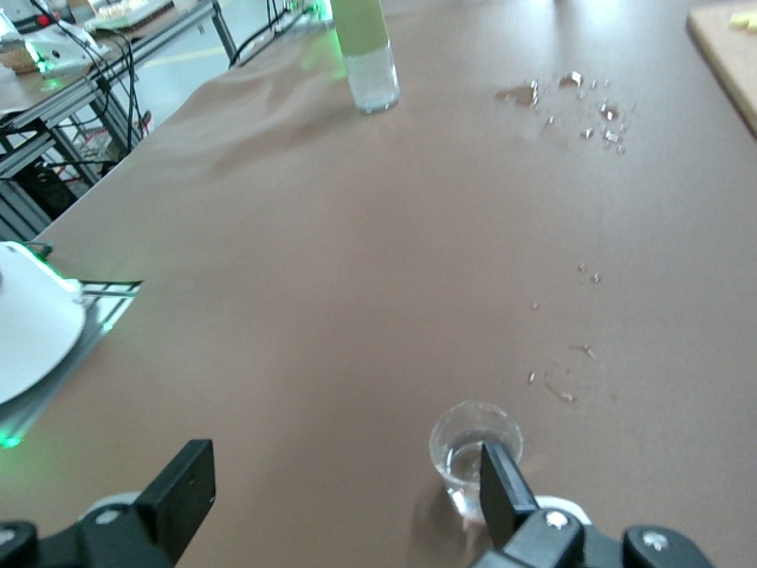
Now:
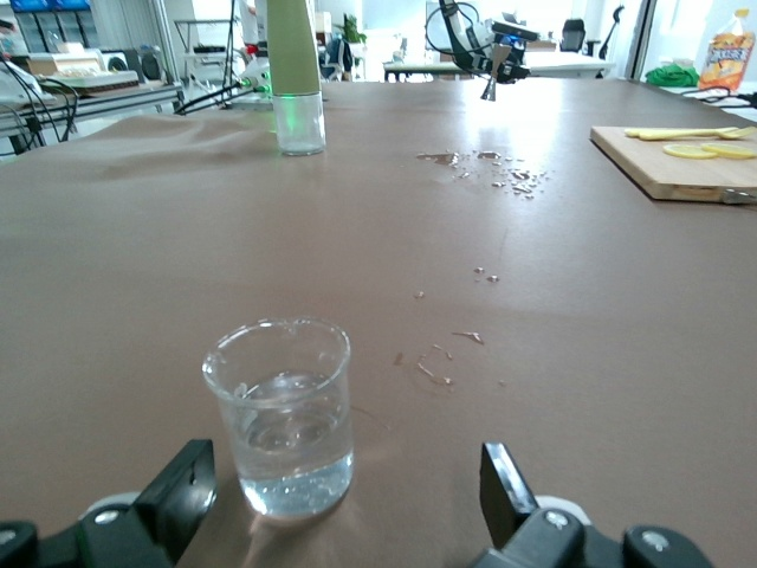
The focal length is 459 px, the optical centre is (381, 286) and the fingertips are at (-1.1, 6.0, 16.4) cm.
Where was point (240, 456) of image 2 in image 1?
[448, 481]
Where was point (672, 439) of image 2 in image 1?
out of view
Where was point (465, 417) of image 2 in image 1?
[588, 431]
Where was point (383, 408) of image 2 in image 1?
[527, 427]
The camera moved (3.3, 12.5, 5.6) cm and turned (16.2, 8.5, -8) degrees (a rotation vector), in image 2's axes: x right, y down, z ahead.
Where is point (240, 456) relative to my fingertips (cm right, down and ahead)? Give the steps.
Same point in image 1: (448, 481)
Lens distortion: small
Without the rotation = (448, 481) rotated by (-16.2, -8.5, 8) degrees = (342, 662)
Disparity in y = 662 − 456 = 206 px
Pixels from centre = 662 − 286 = 376 px
Depth = (focal length × move down − pixels from centre × move ahead) ÷ disparity = (459 × 12.5 − 376 × 5.6) ÷ 206 = (5737.5 − 2105.6) ÷ 206 = 3631.9 ÷ 206 = 17.6 cm
Right of the camera = (x − centre x) × depth ÷ focal length = (240 − 381) × 17.6 ÷ 459 = -5.4 cm
Down from the camera = (y − centre y) × depth ÷ focal length = (456 − 286) × 17.6 ÷ 459 = 6.5 cm
Offset = (right, down, depth) − fingertips = (-5.4, 6.5, 17.6) − (-1.1, 6.0, 16.4) = (-4.3, 0.5, 1.2) cm
Would the fingertips close on that exact spot? maybe
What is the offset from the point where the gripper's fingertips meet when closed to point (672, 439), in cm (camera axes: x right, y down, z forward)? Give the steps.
Same point in image 1: out of view, so can't triangulate
Estimated depth ≈ 19.2 cm
Right of the camera ≈ 12.3 cm
Down from the camera ≈ 6.5 cm
Offset = (right, down, depth) − fingertips = (12.3, 6.5, 19.2) − (-1.1, 6.0, 16.4) = (13.4, 0.5, 2.8) cm
Would the fingertips close on that exact spot? no
